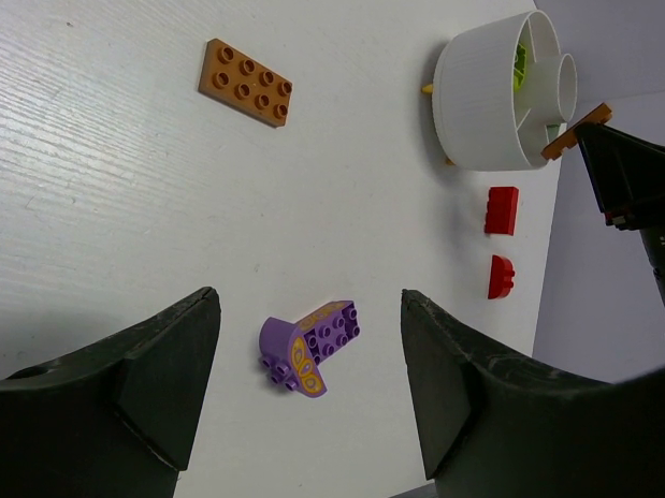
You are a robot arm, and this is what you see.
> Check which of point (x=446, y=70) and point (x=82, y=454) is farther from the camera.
point (x=446, y=70)
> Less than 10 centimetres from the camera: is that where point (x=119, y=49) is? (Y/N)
N
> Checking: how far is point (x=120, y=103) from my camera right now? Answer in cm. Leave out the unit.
22.2
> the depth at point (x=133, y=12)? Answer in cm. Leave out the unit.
22.3
